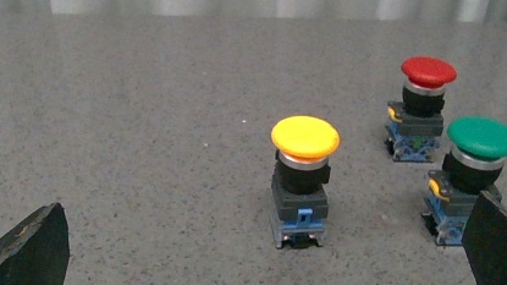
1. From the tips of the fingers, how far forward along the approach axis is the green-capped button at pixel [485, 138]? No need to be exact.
roughly 15 centimeters
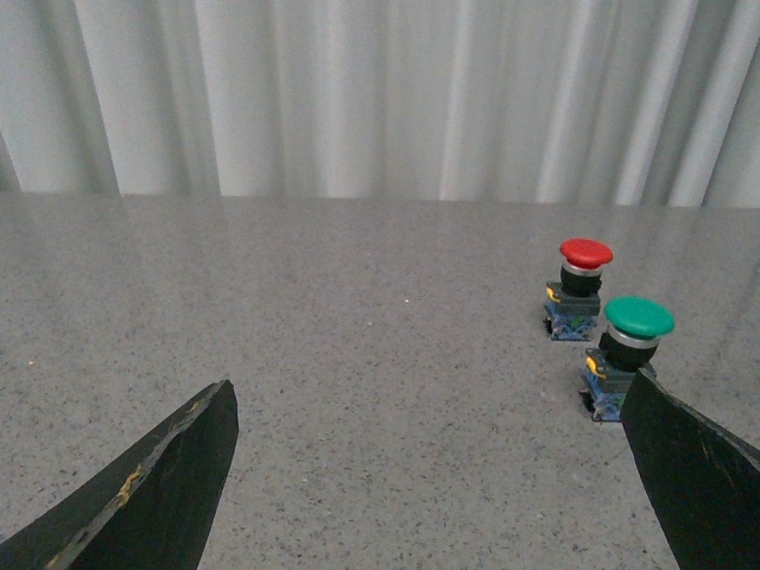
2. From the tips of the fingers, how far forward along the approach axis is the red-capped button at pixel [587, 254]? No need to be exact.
roughly 24 centimeters
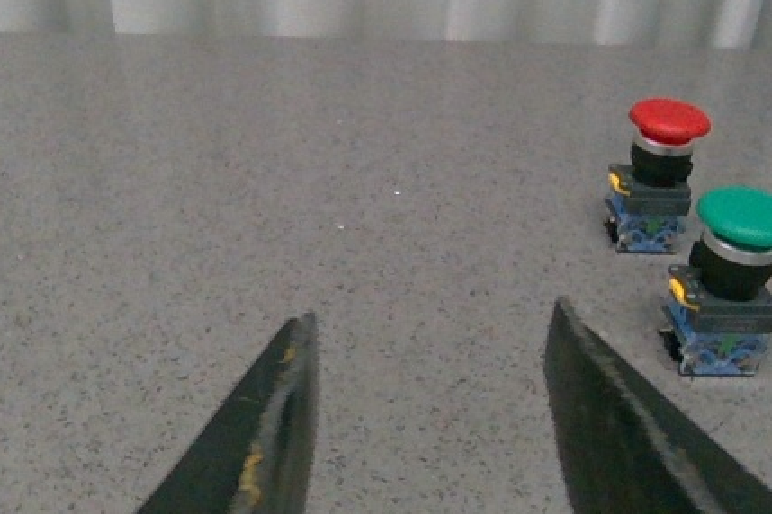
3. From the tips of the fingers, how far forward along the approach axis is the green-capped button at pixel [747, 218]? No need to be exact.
roughly 15 centimeters
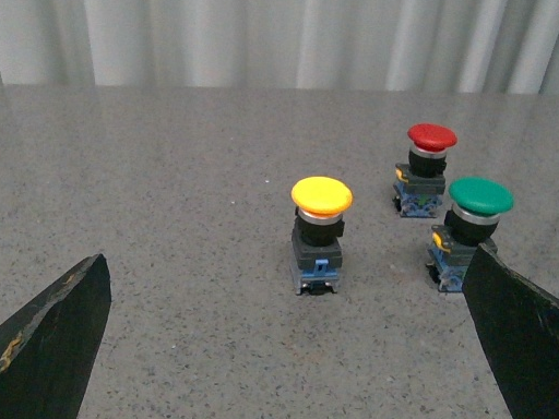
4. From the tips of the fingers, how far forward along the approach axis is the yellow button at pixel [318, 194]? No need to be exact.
roughly 15 centimeters
